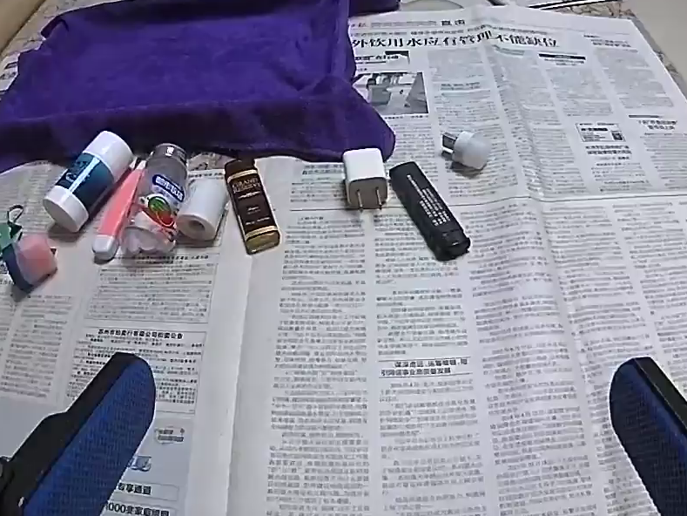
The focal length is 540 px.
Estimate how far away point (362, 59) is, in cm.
48.3
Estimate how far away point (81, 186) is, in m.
0.34
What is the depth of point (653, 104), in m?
0.44
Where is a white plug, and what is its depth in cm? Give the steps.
Position in the image: (364, 172)
Edges: (364, 148), (367, 208)
Apparent size = √((367 - 364)² + (208 - 148)²) = 60 px
Actual size ≈ 4.0 cm
Depth = focal length · actual size / apparent size = 540 · 4.0 / 60 = 36.0 cm
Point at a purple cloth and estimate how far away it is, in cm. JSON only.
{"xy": [233, 69], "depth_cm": 47.1}
